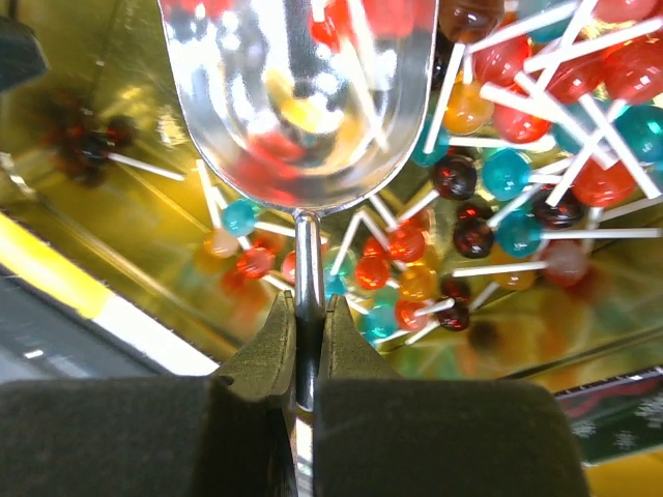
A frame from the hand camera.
The surface at <378, 225> and the surface at <447, 163>: which is further from the camera? Format: JSON
Answer:
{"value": "surface at <378, 225>"}
Where along the depth axis is the surface at <37, 40>, counting from the camera? [cm] Format: JSON
Answer:
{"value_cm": 10.8}
Distance of the surface at <566, 74> from the lens? [cm] Format: JSON
Answer:
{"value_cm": 9.9}
